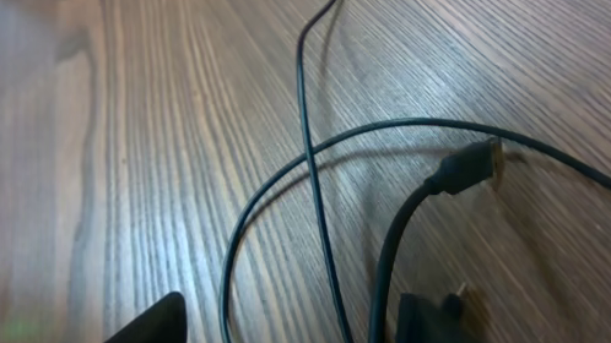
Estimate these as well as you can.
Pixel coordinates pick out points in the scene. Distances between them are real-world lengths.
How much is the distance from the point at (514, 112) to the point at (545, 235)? approximately 56 mm
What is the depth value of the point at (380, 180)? approximately 185 mm
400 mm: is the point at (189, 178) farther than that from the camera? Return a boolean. false
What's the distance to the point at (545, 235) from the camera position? approximately 149 mm
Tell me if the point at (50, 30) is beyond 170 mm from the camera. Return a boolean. true
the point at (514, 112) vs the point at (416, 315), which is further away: the point at (514, 112)
